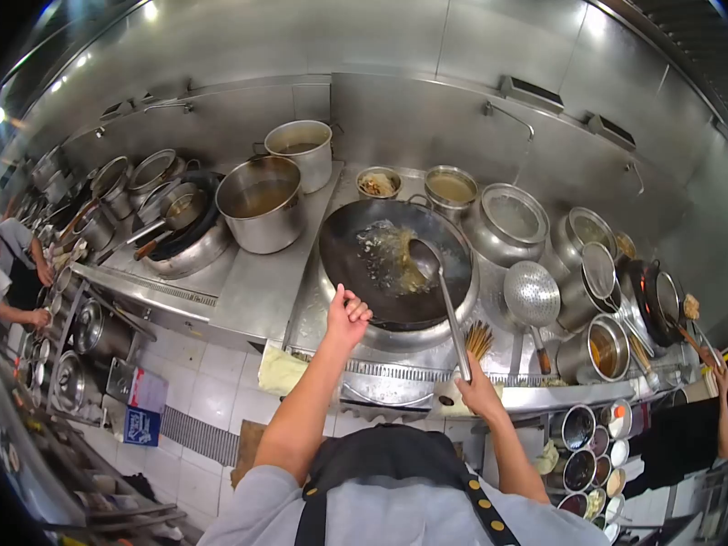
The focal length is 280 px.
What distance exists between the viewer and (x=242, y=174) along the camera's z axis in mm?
896

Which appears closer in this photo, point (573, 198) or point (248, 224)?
point (248, 224)

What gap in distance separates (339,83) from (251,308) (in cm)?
108.3

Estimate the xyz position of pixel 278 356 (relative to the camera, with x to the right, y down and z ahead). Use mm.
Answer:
(-250, 240, 761)

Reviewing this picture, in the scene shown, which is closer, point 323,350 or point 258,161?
point 323,350

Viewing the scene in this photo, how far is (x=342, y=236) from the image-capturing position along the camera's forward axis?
82.7cm

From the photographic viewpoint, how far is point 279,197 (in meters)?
1.055

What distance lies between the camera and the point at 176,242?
37.50 inches

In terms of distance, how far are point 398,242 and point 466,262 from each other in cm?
23.1

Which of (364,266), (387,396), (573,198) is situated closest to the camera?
(387,396)

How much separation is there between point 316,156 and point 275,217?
1.062 ft

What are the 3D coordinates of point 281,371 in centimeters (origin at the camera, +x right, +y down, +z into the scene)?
(-23.9, 27.9, 73.8)

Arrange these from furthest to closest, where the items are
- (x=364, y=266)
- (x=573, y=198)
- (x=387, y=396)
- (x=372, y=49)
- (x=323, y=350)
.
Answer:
1. (x=573, y=198)
2. (x=372, y=49)
3. (x=364, y=266)
4. (x=387, y=396)
5. (x=323, y=350)

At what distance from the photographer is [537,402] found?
71.9cm

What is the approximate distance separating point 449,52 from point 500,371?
1.281 metres

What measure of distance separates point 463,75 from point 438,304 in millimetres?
968

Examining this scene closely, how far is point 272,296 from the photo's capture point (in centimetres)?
90.0

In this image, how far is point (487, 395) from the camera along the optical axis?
1.497ft

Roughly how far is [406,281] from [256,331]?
0.494 metres

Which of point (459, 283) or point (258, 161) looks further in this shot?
point (258, 161)

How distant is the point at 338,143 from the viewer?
1.333 metres

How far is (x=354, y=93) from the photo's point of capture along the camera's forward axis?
1.137m

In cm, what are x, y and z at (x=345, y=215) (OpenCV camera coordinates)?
(-5.6, -17.1, 81.7)
